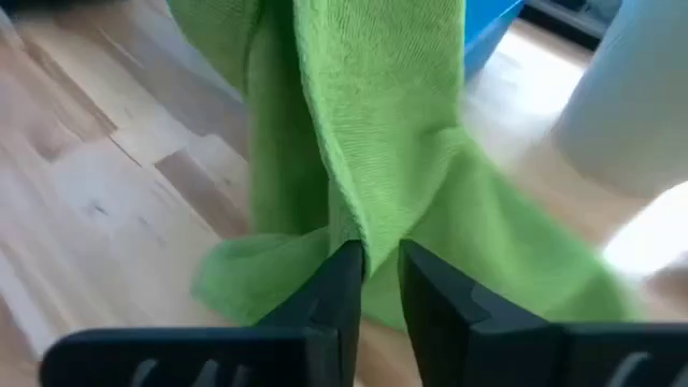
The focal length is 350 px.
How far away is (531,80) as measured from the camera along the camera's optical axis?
1.099 feet

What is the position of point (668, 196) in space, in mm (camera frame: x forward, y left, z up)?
(258, -239, -1)

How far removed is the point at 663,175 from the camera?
235mm

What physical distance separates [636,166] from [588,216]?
1.88 inches

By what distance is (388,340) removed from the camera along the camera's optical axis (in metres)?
0.169

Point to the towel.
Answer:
[385, 194]

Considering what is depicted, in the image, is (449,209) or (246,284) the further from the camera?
(449,209)

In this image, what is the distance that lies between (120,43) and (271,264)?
0.802 ft

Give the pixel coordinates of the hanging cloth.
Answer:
(364, 128)

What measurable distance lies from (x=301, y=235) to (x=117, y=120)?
16.0 cm

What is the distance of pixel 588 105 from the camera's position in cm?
24.7

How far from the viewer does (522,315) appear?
61 mm

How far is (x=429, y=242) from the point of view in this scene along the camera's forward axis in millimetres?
198

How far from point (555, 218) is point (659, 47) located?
11.3 cm

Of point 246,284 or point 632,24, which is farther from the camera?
point 632,24

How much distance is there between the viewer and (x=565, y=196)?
0.244 m

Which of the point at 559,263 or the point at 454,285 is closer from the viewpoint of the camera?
the point at 454,285

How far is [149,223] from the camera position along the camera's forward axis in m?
0.190

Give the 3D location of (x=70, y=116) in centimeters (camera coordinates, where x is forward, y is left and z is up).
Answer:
(22.8, 18.5, 5.2)
